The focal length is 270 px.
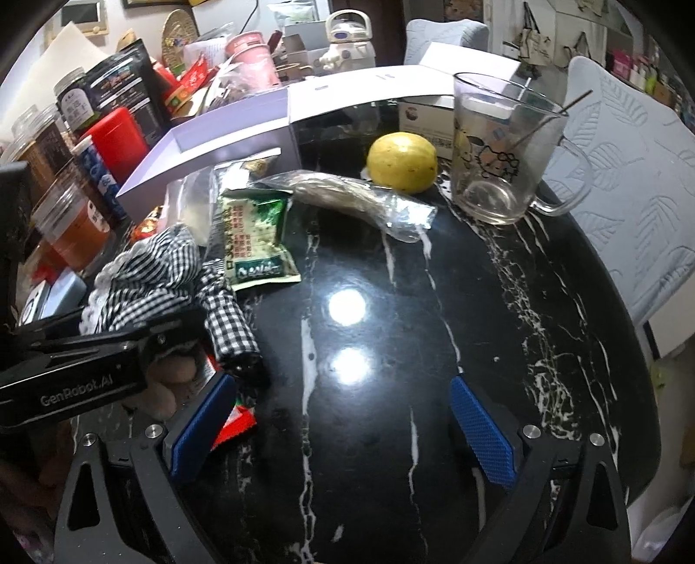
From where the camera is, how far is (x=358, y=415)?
0.13 m

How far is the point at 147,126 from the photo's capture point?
1.005ft

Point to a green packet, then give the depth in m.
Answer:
[252,243], 0.173 m

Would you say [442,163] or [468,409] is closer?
[468,409]

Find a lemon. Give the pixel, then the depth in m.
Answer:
(402, 161), 0.180 m

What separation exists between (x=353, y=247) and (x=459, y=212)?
0.319 ft

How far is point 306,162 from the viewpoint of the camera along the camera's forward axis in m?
0.27

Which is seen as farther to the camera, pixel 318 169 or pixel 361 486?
pixel 318 169

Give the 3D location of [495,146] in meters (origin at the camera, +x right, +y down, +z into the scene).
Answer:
(0.098, -0.096, 0.130)

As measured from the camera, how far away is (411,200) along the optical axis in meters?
0.18

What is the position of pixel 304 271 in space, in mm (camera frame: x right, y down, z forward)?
(-26, -17, 185)

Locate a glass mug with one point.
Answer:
[500, 152]

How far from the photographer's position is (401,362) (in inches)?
5.60

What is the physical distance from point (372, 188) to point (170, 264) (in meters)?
0.14

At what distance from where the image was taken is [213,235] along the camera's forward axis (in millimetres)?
183

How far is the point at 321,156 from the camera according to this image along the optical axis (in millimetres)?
277

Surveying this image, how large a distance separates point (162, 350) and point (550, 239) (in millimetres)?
294

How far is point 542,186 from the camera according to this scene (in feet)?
0.71

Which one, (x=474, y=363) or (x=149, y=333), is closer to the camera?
(x=149, y=333)

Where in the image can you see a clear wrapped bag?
[361, 195]

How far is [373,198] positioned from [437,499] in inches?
7.22
